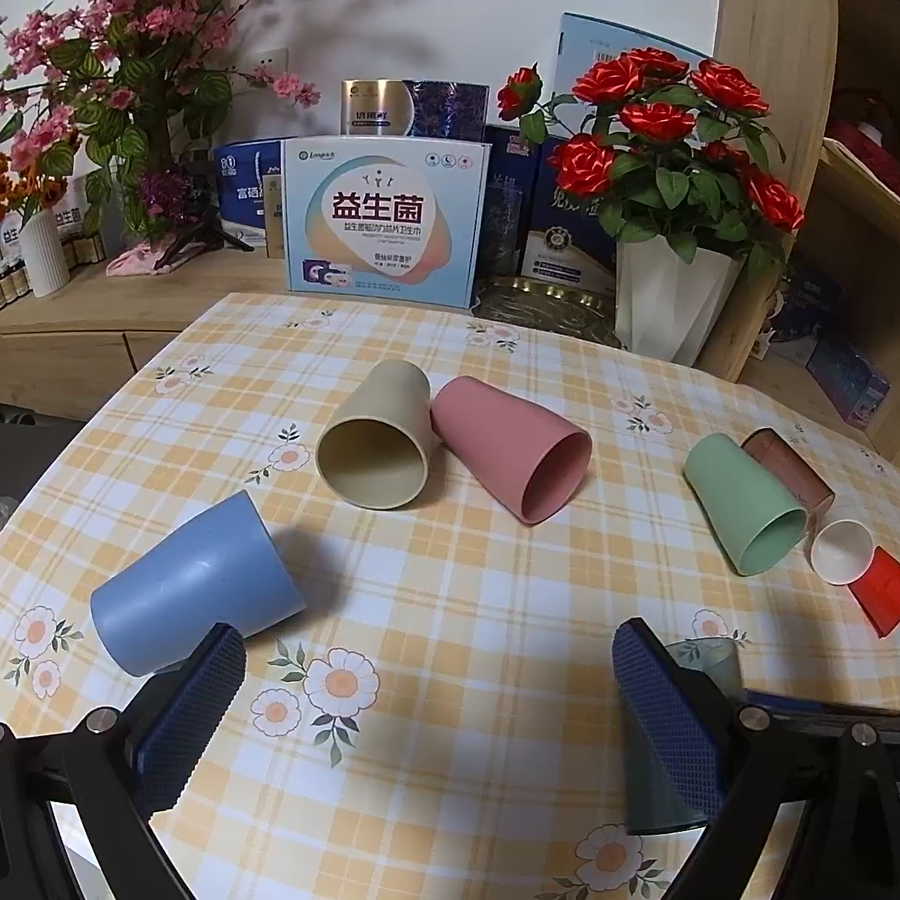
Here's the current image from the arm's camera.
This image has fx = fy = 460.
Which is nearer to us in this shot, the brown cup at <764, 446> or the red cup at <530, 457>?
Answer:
red cup
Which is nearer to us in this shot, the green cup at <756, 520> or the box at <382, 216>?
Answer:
green cup
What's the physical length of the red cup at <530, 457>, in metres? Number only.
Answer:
0.120
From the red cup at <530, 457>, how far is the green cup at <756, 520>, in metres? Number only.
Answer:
0.171
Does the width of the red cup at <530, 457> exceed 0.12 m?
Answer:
No
